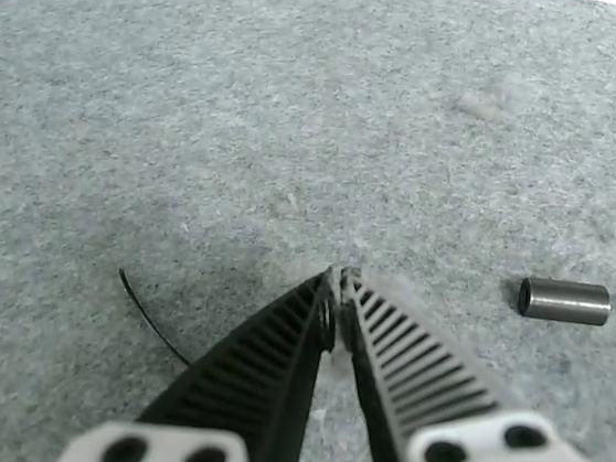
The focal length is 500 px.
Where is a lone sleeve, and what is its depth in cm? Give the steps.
Pixel: (564, 301)
Opposite edges: (562, 320), (567, 281)
Size in pixels = sqrt((567 - 562)**2 + (320 - 281)**2) = 39 px
Real size ~ 1.7 cm
Distance = focal length * real size / size in pixels = 500 * 1.7 / 39 = 21.8 cm
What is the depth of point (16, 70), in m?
0.33
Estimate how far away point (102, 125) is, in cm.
29.7
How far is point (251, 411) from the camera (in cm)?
8.5
